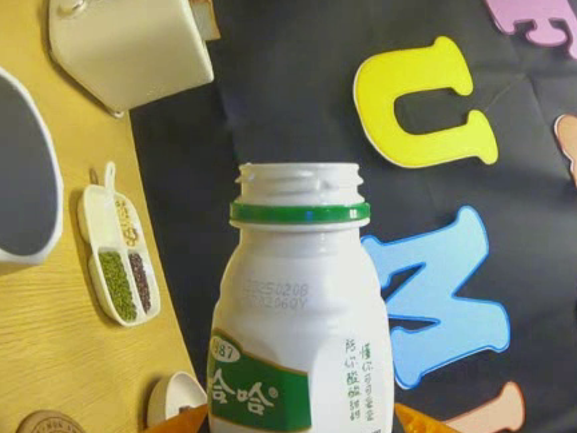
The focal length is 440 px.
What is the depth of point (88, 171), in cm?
51.1
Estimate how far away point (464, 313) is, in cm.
89.4
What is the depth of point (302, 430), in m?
0.101
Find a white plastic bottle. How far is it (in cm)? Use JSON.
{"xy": [299, 346], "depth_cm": 10.1}
